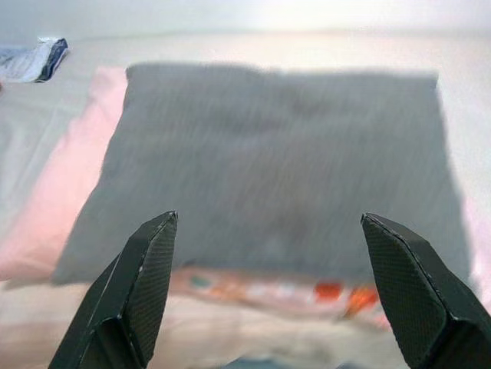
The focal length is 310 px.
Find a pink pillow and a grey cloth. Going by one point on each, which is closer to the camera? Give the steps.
Pink pillow: at (31, 249), depth ≈ 36.1 cm
Grey cloth: at (270, 161), depth ≈ 26.4 cm
Comparison: 26.4 < 36.1
Closer to the camera: grey cloth
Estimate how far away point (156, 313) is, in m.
0.085
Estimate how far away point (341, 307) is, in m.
0.307
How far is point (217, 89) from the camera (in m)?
0.304
